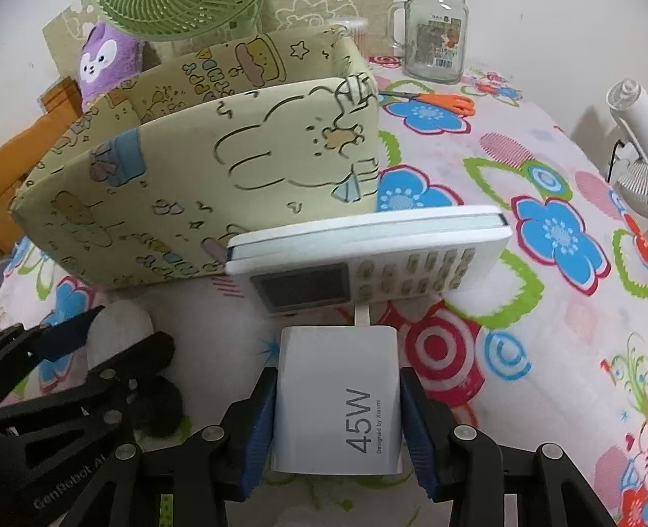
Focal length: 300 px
Estimate the camera's range to the spot at pixel x=492, y=124. I need it in mm.

I'd estimate 244 millimeters.

Any idea how far the spot at pixel x=200, y=267 is from the spot at pixel x=492, y=124, in mm?

I'd say 285 millimeters.

Distance between the spot at pixel x=571, y=197 and the spot at pixel x=442, y=317 please
I need it in mm.

That's roughly 167 millimeters.

Ranking the spot at pixel x=217, y=124 and the spot at pixel x=317, y=51 by distance from the camera, which comes out farther?

The spot at pixel x=317, y=51 is farther.

Work out how far the spot at pixel x=447, y=355 is from the camera's viewpoint. I need it in mm.

The spot at pixel x=447, y=355 sits about 125 millimeters away.

Which has the lower depth value, the spot at pixel x=571, y=197 or the spot at pixel x=200, y=267?

Pretty sure it's the spot at pixel x=200, y=267.

